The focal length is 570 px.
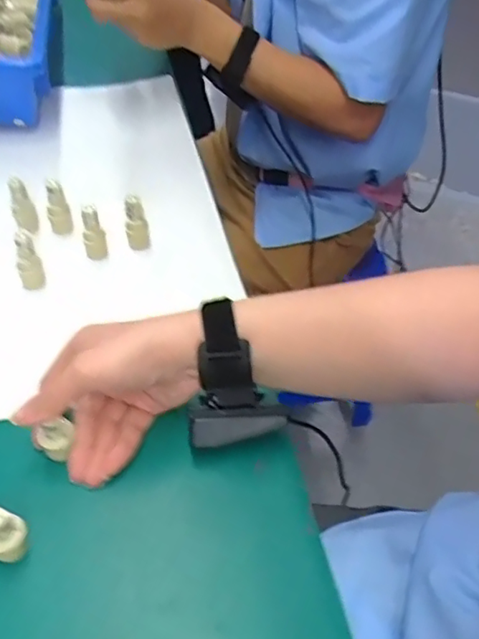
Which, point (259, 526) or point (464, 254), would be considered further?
point (464, 254)

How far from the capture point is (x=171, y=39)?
0.654m

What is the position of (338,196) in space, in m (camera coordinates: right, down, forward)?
(0.145, -0.179, 0.840)

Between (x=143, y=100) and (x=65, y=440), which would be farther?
(x=143, y=100)

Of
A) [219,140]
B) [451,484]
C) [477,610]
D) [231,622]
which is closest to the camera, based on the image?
[231,622]

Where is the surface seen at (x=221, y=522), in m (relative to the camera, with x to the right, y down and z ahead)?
(-0.012, 0.136, 0.373)

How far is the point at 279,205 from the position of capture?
840 millimetres

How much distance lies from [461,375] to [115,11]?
53.3 cm

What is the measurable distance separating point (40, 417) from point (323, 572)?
207 mm

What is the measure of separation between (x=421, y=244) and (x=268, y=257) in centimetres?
87.1

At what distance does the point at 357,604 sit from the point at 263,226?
56.0 centimetres

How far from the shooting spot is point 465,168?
1.662 metres

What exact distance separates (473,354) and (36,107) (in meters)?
0.571

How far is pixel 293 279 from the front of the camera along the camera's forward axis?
0.841 metres

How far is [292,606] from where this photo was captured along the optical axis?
0.336m

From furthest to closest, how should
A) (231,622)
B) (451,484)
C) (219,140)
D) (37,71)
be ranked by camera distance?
1. (219,140)
2. (451,484)
3. (37,71)
4. (231,622)

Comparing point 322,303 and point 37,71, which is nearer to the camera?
point 322,303

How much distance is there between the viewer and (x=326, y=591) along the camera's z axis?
1.130 feet

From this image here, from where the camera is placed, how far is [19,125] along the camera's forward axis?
0.660m

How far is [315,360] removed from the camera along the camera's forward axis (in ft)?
1.185

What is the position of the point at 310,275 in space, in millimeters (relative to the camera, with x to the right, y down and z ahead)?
(105, -65, 848)

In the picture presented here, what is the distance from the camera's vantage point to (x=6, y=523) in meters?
0.328

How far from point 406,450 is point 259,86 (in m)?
0.545
